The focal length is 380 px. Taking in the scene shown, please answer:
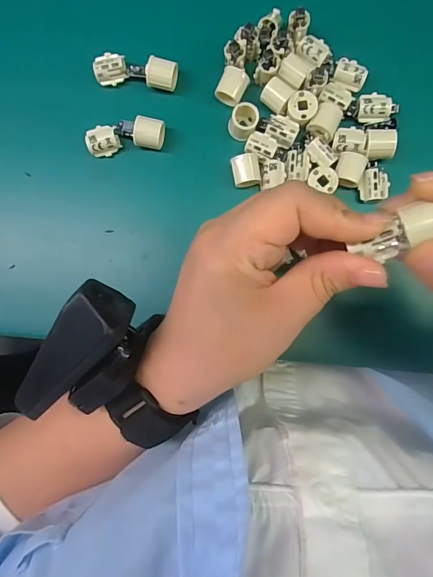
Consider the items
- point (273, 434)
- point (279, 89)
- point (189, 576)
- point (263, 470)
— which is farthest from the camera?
point (279, 89)

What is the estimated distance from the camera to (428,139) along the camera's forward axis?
300 millimetres

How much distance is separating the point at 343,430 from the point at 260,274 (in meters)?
0.097

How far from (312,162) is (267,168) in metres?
0.032

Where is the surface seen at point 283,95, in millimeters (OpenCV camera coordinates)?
(46, -132, 258)

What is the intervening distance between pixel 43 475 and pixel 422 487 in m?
0.193

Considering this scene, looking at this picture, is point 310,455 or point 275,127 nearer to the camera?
point 310,455

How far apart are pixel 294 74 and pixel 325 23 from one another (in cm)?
10.9

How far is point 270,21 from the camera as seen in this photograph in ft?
0.836

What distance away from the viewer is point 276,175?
10.33 inches

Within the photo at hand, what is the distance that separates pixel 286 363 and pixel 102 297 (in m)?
0.170

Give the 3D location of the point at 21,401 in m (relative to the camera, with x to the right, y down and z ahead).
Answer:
(-0.093, 0.054, 0.181)

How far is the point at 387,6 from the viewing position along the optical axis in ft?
0.998

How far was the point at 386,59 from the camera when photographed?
31.5 cm

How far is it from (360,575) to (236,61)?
29.1 cm

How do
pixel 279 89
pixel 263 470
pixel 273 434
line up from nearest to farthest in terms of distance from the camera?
1. pixel 263 470
2. pixel 273 434
3. pixel 279 89

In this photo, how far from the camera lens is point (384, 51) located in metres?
0.314

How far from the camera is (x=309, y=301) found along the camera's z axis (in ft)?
0.543

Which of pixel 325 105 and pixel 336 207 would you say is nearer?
pixel 336 207

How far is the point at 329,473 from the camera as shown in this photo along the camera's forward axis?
165 millimetres

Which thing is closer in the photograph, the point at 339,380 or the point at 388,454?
the point at 388,454

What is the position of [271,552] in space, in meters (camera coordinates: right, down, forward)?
(0.020, 0.097, 0.139)

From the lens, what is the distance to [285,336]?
0.169 meters
